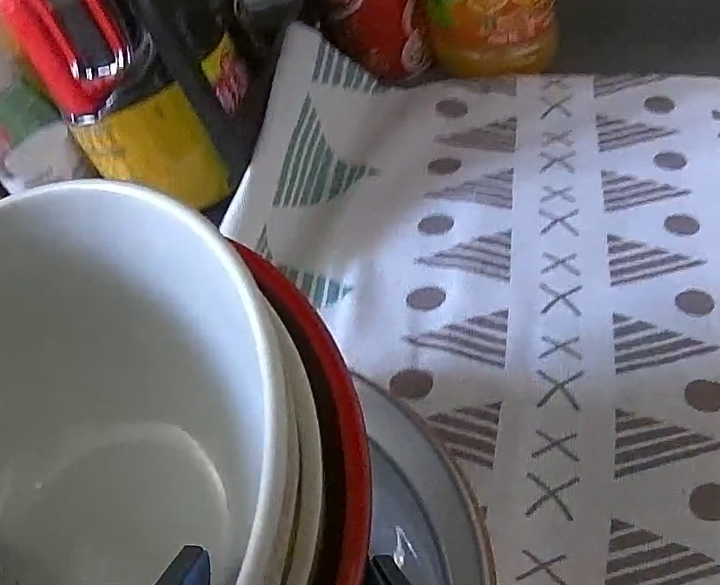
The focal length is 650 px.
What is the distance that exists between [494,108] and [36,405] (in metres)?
0.30

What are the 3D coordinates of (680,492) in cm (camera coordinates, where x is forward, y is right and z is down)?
(20.8, 11.9, 6.7)

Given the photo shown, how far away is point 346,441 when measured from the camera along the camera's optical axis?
112 mm

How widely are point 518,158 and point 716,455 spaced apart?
0.19m

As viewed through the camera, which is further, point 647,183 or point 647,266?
point 647,183

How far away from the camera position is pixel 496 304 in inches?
11.10

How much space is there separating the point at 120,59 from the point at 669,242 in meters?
0.27

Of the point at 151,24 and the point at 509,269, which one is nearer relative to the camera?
the point at 151,24

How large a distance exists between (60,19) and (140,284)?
0.19m

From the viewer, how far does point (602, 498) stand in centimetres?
21.4

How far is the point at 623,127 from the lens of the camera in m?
0.34

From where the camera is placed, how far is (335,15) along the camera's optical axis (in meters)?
0.39

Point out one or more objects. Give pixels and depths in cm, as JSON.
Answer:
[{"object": "patterned cloth", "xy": [658, 322], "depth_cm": 25.5}]

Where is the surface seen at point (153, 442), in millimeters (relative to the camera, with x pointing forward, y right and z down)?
(181, -61, 44)

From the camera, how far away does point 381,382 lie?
0.27 meters

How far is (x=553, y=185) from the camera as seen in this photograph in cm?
32.0

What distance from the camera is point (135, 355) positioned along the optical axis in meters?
0.17

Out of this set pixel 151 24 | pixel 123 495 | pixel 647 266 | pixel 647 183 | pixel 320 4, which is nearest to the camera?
pixel 123 495
